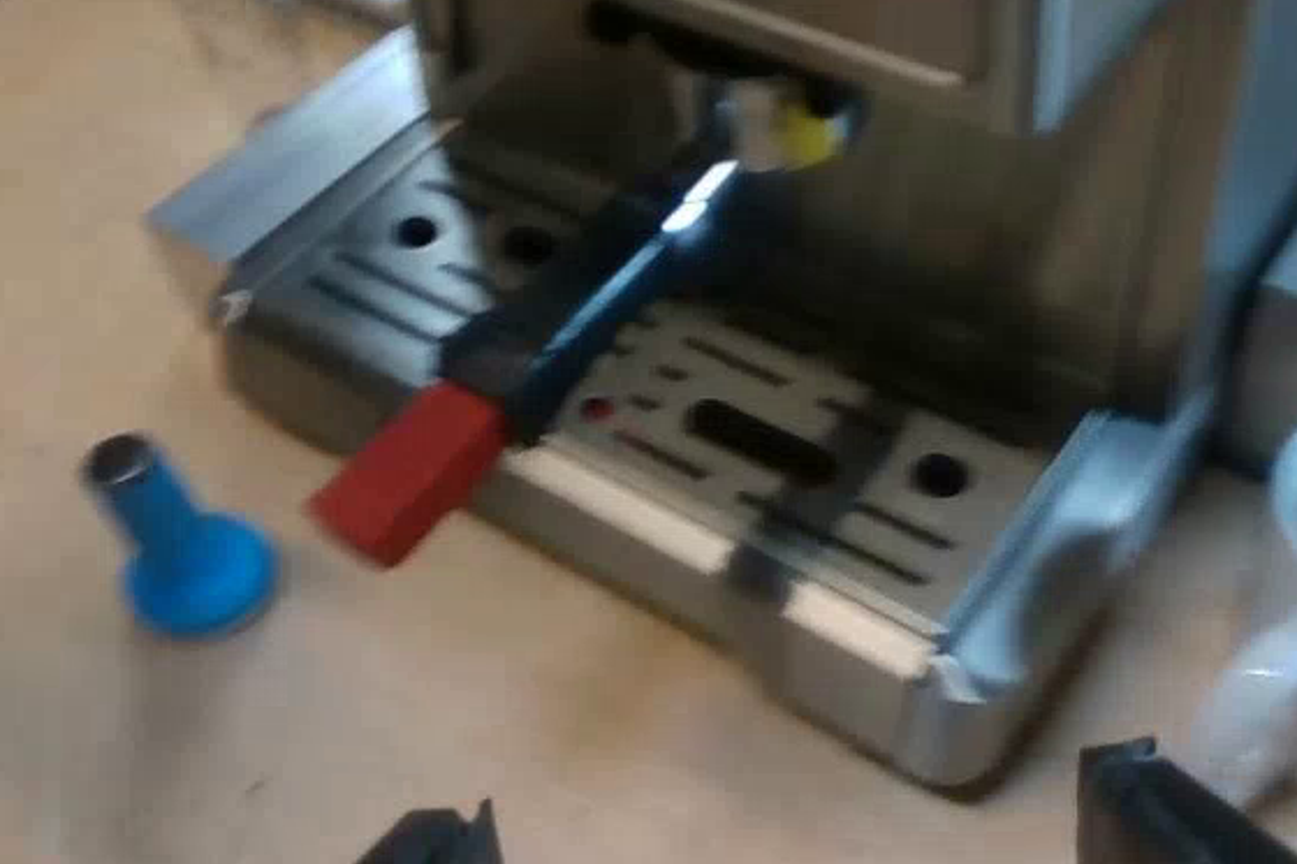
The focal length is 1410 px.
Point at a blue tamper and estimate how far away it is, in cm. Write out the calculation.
Position in the image: (184, 552)
Edge pixels: (84, 481), (250, 617)
Apparent span = sqrt((250 - 84)**2 + (617 - 481)**2) = 215 px
Actual span ~ 7.1 cm
Distance = focal length * actual span / apparent span = 1410 * 7.1 / 215 = 46.6 cm
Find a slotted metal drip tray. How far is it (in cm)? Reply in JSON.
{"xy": [751, 448], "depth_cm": 45.9}
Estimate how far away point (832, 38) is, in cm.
27.3
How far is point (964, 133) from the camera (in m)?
0.42
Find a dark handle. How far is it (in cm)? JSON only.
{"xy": [589, 297], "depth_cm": 34.8}
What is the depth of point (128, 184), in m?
0.65
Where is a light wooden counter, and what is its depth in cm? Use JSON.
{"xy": [682, 795], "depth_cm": 44.1}
